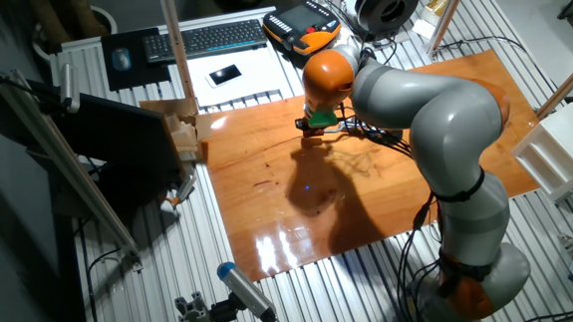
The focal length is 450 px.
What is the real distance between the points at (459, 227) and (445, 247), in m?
0.07
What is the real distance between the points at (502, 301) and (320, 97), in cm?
61.7
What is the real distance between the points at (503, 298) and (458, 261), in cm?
12.8
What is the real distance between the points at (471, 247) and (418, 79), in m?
0.36
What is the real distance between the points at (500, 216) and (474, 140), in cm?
19.0
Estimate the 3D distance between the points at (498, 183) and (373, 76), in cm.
33.8
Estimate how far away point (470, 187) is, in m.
0.84
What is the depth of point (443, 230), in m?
0.97
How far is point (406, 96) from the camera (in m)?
0.92
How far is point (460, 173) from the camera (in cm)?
82.2
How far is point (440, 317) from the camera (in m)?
1.15
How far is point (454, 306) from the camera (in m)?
0.96
